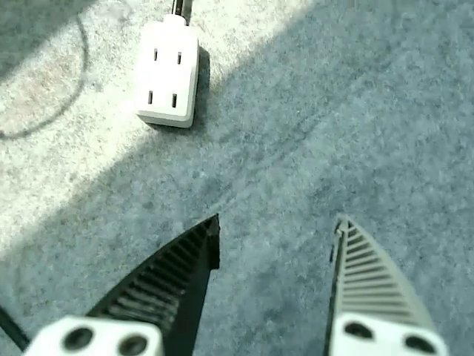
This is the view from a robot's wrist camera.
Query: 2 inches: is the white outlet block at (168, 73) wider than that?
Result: Nope
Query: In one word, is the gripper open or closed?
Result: Open
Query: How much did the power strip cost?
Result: The photo can't show what it cost.
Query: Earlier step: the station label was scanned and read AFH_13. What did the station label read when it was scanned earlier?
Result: AFH_13
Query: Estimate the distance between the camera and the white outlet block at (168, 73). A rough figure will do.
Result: Approximately 7 inches
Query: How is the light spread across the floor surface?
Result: Bright patches and broad shadow
